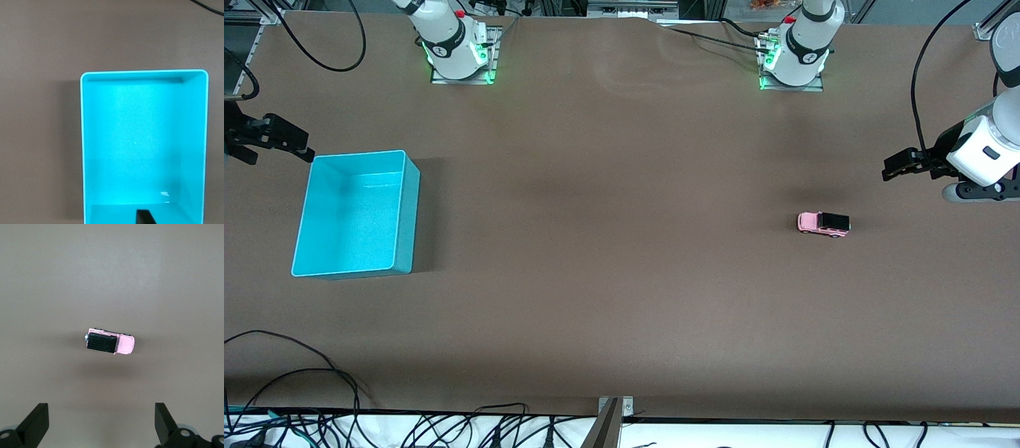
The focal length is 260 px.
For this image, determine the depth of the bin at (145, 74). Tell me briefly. 49.6 cm or so.
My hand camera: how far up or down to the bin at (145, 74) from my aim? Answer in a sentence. I'd say 10.9 cm up.
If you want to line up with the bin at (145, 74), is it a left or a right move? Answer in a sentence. It's right for the bin at (145, 74).
